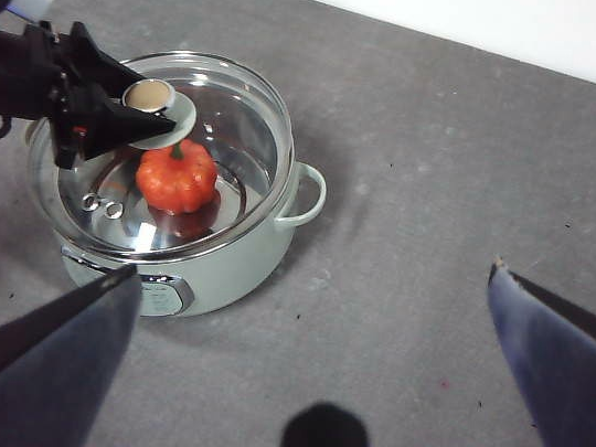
the lid seen at x=95, y=206 lateral offset from the gripper axis: Left by 0.22 m
approach-axis distance from the jaw tips to the lid seen at x=95, y=206: 0.35 m
